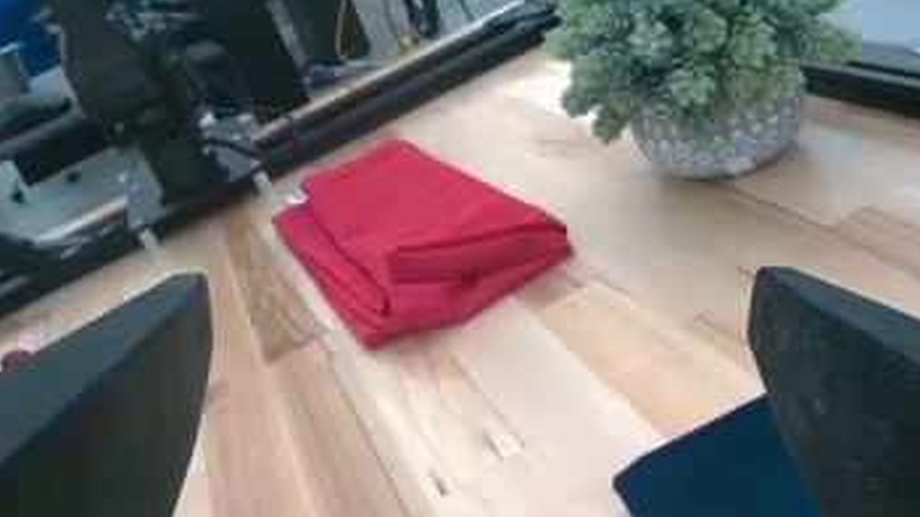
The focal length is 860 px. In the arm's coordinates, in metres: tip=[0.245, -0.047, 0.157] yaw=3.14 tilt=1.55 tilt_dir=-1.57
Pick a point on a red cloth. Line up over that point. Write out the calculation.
Red cloth: at (407, 254)
Going straight down, the gripper lands: below the picture
Gap right in the picture ≈ -0.061 m
Gap up in the picture ≈ 0.316 m
Picture right, in the arm's axes = (cos(yaw), sin(yaw)) = (cos(3.14), sin(3.14)) = (-1.000, 0.002)
Picture up, in the arm's axes = (-sin(yaw), cos(yaw)) = (-0.002, -1.000)
Move = gap right * picture right + gap up * picture up = -0.061 * (-1.000, 0.002) + 0.316 * (-0.002, -1.000) = (0.060, -0.316) m
Target = tip + move = (0.245, -0.047) + (0.060, -0.316) = (0.305, -0.363) m
Distance to move = sqrt(0.060^2 + (-0.316)^2) = 0.322 m
Already lined up (within 0.02 m)? 0.322 >= 0.02, so no
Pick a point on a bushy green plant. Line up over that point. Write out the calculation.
Bushy green plant: at (694, 30)
Going straight down, the gripper lands: below the picture
Gap right in the picture ≈ 0.108 m
Gap up in the picture ≈ 0.299 m
Picture right, in the arm's axes = (cos(yaw), sin(yaw)) = (cos(3.14), sin(3.14)) = (-1.000, 0.002)
Picture up, in the arm's axes = (-sin(yaw), cos(yaw)) = (-0.002, -1.000)
Move = gap right * picture right + gap up * picture up = 0.108 * (-1.000, 0.002) + 0.299 * (-0.002, -1.000) = (-0.109, -0.299) m
Target = tip + move = (0.245, -0.047) + (-0.109, -0.299) = (0.136, -0.346) m
Distance to move = sqrt((-0.109)^2 + (-0.299)^2) = 0.318 m
Already lined up (within 0.02 m)? 0.318 >= 0.02, so no
